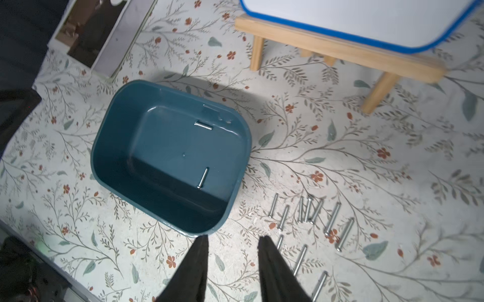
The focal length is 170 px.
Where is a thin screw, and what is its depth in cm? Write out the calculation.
Location: (352, 219)
Edges: (337, 250), (352, 217)
Apparent size = sqrt((352 - 337)**2 + (250 - 217)**2) = 36 px
Real size ~ 4.6 cm
Distance = focal length * real size / apparent size = 170 * 4.6 / 36 = 21.7 cm
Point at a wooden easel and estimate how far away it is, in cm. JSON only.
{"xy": [422, 68], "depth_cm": 16.3}
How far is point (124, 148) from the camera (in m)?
0.32
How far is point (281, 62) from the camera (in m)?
0.29
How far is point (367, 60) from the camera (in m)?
0.18
